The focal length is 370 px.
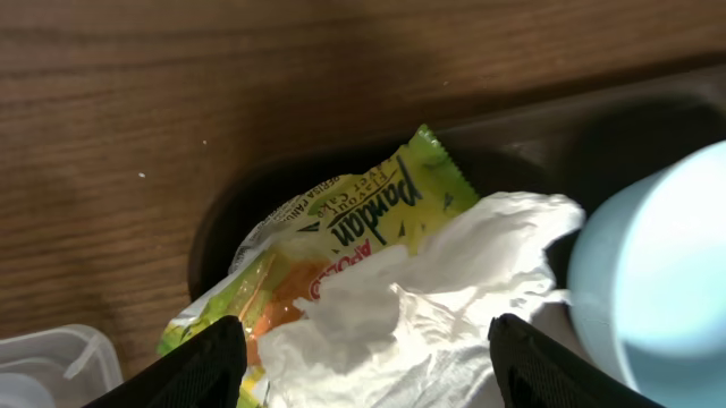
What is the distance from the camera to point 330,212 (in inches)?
5.73

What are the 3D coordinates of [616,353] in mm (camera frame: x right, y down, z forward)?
(82, 49, 120)

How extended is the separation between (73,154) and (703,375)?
0.301m

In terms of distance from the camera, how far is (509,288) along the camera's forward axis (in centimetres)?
13.6

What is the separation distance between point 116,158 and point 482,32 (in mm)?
183

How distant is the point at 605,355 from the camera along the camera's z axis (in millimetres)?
129

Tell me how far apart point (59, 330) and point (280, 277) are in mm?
103

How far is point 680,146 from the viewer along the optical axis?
0.583 ft

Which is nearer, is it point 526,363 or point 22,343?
point 526,363

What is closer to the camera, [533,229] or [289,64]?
[533,229]

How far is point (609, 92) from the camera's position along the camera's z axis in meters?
0.178

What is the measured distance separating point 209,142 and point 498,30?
14.9 cm

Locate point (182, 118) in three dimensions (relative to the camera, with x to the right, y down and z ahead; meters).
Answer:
(-0.085, -0.040, 0.170)

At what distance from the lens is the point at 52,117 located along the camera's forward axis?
6.58 inches

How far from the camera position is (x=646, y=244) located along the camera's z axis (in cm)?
16.8

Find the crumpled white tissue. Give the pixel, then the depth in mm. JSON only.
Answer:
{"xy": [455, 296], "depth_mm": 130}

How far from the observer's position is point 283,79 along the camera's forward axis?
0.567 ft

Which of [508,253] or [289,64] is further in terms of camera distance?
[289,64]
